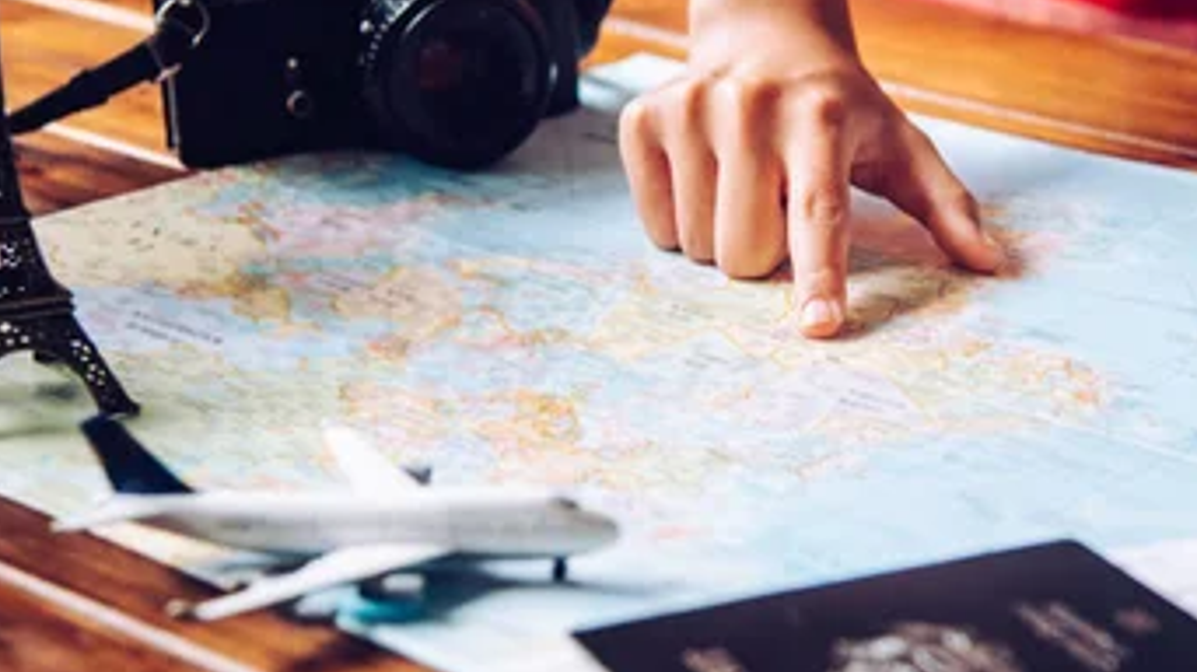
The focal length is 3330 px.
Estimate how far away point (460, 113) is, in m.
0.986
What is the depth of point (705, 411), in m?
0.801
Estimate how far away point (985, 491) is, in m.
0.755
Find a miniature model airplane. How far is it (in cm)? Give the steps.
Location: (337, 523)
Edges: (57, 523), (610, 537)
Span in the image = √((610 − 57)² + (537 − 523)²) = 553 px
Physical span ≈ 11.8 cm
Depth = focal length × physical span ÷ span in the image = 3330 × 11.8 ÷ 553 = 71.1 cm
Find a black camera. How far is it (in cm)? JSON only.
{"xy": [379, 15], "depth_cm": 99.1}
